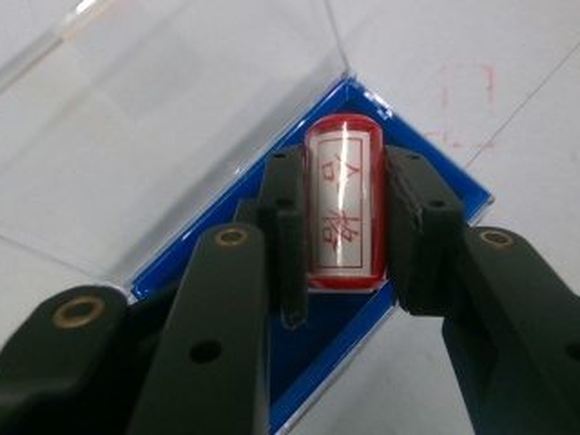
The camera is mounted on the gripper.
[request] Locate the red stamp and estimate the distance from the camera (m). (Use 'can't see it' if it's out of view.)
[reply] (345, 200), 0.103 metres
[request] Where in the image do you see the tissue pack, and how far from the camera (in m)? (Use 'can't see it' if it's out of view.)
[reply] can't see it
